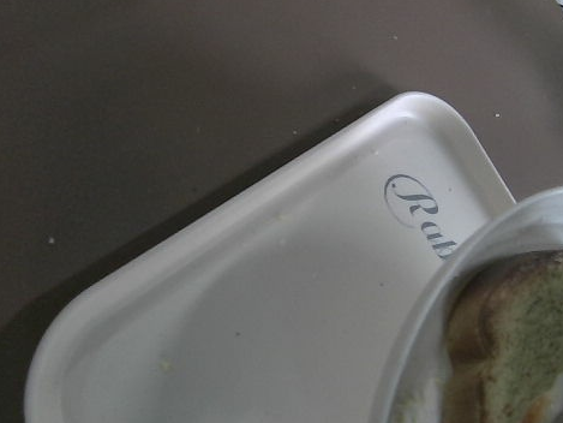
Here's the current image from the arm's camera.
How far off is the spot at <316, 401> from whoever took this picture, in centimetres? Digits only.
19.8

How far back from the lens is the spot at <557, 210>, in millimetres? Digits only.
192

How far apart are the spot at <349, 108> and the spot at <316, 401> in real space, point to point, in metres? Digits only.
0.125

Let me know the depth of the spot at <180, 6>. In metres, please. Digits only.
0.218

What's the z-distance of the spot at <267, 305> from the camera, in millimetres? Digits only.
199

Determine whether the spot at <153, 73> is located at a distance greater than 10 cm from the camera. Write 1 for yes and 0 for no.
1

